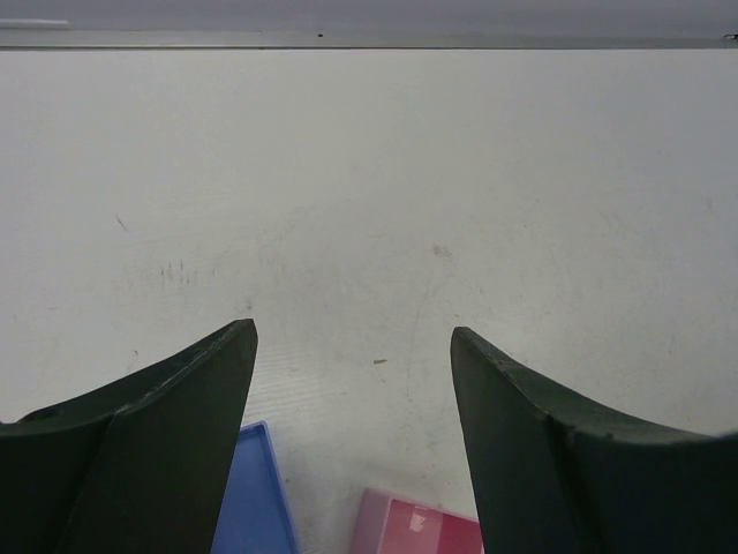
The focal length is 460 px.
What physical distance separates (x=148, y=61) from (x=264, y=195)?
0.188m

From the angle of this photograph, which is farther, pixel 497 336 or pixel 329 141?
pixel 329 141

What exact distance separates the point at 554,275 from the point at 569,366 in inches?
3.80

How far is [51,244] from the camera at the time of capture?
37.5 centimetres

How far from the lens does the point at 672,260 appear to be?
52.6cm

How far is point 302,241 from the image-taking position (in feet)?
1.402

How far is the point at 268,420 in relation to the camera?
36.9cm

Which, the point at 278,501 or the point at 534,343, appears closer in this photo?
the point at 278,501

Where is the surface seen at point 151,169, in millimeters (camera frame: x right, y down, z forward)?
(-199, -104, 416)

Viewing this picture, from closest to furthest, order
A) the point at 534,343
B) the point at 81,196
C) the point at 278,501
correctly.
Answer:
the point at 278,501
the point at 81,196
the point at 534,343

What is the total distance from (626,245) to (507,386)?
0.508 m

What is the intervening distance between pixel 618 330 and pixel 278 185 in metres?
0.382

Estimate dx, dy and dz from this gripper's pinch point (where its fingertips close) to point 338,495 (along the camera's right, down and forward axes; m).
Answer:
(-0.018, 0.154, 0.213)

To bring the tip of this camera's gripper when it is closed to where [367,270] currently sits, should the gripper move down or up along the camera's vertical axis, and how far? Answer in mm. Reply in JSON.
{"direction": "up", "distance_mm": 28}

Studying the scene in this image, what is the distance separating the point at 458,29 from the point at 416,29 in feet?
0.192

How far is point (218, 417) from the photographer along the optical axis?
0.116m

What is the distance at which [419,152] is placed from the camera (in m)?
0.493

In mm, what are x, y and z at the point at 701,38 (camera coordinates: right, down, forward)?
(529, -384, 708)

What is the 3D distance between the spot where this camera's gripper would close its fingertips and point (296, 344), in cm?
25.4

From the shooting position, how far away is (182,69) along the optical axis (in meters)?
0.459

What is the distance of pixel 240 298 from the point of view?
396 millimetres

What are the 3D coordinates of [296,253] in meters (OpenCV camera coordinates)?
(-0.065, -0.027, 0.422)

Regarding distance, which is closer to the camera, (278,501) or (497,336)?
(278,501)

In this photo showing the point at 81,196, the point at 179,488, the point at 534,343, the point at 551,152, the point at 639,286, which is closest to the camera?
the point at 179,488

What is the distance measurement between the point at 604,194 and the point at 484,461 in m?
0.521

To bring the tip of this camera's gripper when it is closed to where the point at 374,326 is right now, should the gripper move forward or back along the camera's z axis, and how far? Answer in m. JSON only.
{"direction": "forward", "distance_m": 0.267}

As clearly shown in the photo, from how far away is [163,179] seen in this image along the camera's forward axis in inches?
16.37
